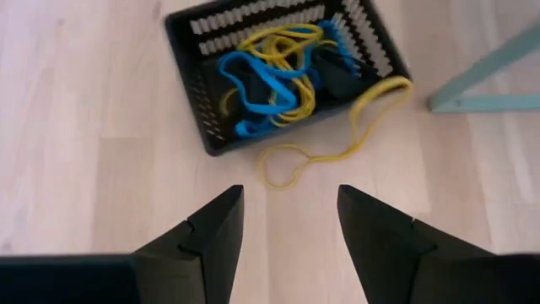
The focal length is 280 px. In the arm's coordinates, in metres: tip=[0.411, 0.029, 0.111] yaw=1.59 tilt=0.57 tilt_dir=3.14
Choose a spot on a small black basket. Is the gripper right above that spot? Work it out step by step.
Small black basket: at (208, 28)
Going straight down, the gripper lands at: (279, 203)
Gap right in the picture: about -0.057 m
Gap up in the picture: about 0.137 m
Picture right, in the arm's axes = (cos(yaw), sin(yaw)) = (cos(1.59), sin(1.59)) = (-0.019, 1.000)
Picture up, in the arm's axes = (-sin(yaw), cos(yaw)) = (-1.000, -0.019)
Move = gap right * picture right + gap up * picture up = -0.057 * (-0.019, 1.000) + 0.137 * (-1.000, -0.019) = (-0.136, -0.060) m
Goal = tip + move = (0.411, 0.029) + (-0.136, -0.060) = (0.275, -0.031) m
Length of the move = sqrt((-0.136)^2 + (-0.060)^2) = 0.149 m
Lined up (within 0.02 m)? 0.149 >= 0.02, so no
